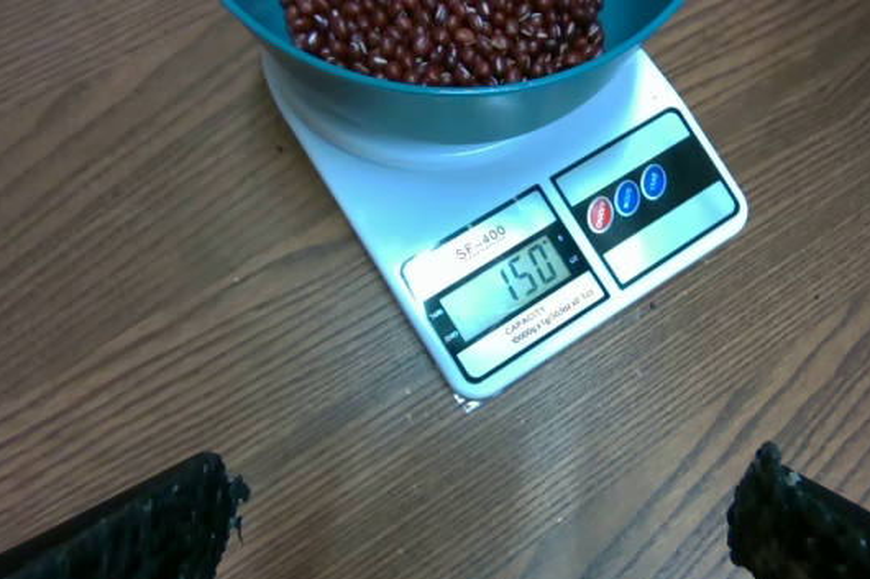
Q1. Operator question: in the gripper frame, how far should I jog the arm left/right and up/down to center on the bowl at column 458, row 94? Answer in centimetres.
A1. It's 0.9 cm to the left and 5.9 cm up.

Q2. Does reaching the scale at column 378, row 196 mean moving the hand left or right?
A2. For the scale at column 378, row 196, it's left.

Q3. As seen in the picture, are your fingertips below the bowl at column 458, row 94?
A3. Yes.

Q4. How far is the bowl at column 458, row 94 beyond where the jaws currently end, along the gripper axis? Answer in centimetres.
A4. Approximately 7.7 cm.

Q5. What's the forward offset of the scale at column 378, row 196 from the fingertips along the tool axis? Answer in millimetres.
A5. It's 143 mm.

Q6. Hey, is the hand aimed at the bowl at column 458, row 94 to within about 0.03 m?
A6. No

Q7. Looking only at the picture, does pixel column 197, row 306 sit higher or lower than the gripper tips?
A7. Pixel column 197, row 306 is higher in the picture.

